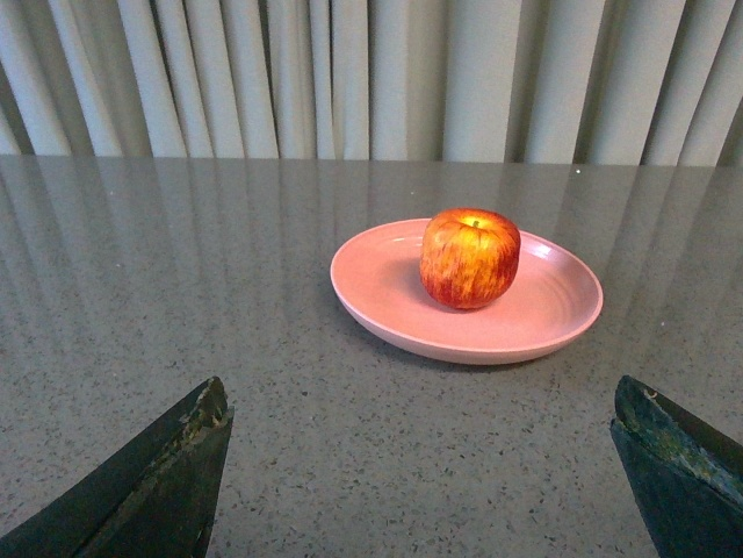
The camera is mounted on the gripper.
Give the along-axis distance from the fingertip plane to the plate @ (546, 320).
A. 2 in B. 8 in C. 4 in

B

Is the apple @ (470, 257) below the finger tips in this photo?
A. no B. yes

A

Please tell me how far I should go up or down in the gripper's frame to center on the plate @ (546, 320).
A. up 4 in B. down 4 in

B

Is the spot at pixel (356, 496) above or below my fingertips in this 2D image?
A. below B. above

A

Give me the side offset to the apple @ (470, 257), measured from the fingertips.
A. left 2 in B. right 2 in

B

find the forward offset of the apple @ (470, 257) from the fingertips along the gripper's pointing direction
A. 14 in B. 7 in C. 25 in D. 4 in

B

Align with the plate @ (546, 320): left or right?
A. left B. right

B

